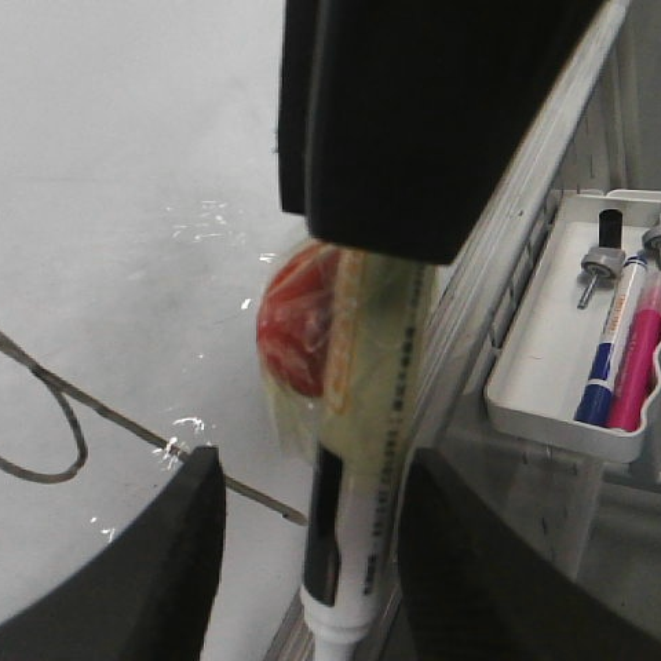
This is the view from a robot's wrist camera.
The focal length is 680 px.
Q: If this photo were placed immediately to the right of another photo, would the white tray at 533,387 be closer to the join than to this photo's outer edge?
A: No.
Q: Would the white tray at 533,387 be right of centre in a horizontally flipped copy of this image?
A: No.
